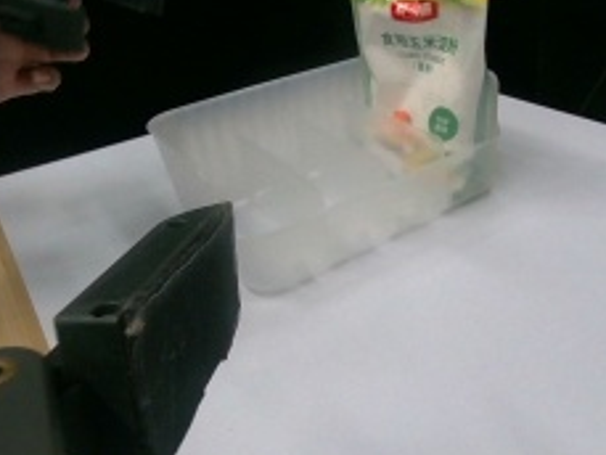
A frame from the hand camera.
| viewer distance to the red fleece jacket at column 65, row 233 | Not in the image |
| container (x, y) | column 295, row 191 |
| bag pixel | column 427, row 43 |
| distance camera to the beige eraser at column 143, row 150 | No beige eraser visible |
